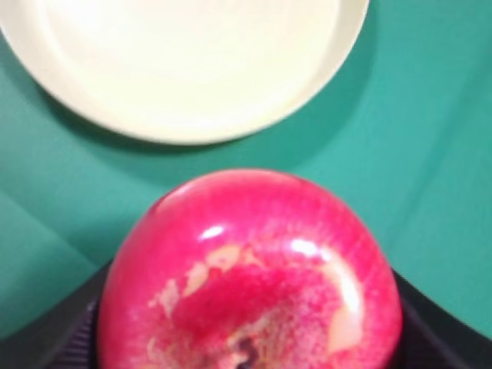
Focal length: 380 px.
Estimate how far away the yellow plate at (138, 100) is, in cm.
19.7
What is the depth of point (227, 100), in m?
0.212
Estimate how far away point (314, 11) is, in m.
0.223
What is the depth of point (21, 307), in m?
0.186
